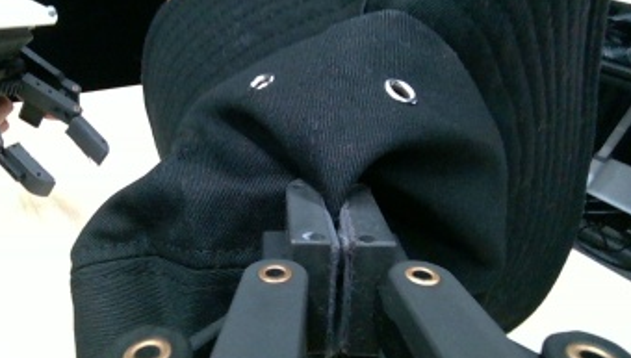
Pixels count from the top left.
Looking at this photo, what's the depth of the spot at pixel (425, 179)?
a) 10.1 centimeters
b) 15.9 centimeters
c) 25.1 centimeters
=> a
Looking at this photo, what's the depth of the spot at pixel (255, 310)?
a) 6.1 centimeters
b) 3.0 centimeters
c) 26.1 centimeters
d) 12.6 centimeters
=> a
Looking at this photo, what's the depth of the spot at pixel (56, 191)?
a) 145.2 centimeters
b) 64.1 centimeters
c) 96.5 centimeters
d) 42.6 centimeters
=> d
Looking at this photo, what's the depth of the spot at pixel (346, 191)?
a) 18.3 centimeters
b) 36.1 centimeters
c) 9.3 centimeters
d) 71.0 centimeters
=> c
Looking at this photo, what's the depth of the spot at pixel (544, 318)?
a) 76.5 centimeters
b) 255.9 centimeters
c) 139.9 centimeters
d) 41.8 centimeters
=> d
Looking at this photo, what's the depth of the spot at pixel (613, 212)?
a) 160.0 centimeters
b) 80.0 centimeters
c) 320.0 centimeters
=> a
